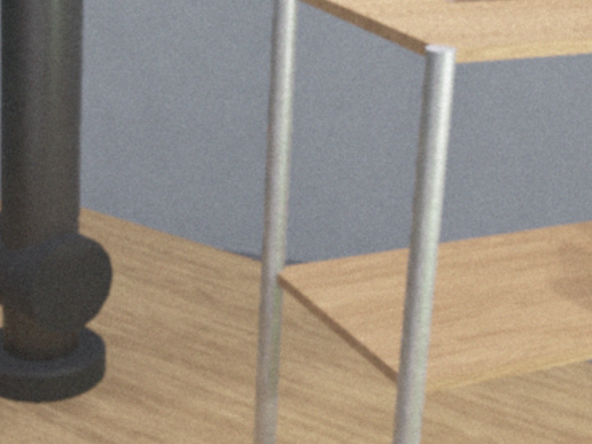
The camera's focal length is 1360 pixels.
- I'm wondering how far the spot at (65, 390) is from the spot at (428, 425). (Unit: m) No need to be exact. Number only.
= 0.4
- I'm wondering how far the spot at (76, 359) is from the spot at (256, 425). (Unit: m) No need to be exact. Number only.
= 0.3
- I'm wondering how far the spot at (98, 258) is from the spot at (24, 52). (Unit: m) No need to be exact. Number only.
= 0.2
